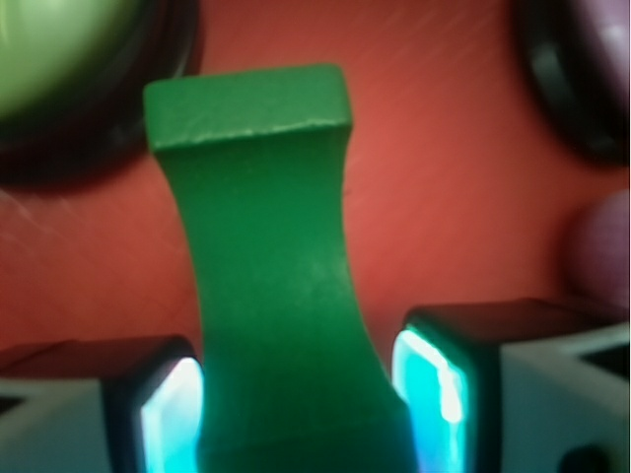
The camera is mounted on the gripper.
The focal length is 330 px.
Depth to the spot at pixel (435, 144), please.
around 10.5 centimeters
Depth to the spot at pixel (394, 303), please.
around 10.2 centimeters
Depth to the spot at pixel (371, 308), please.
around 10.0 centimeters
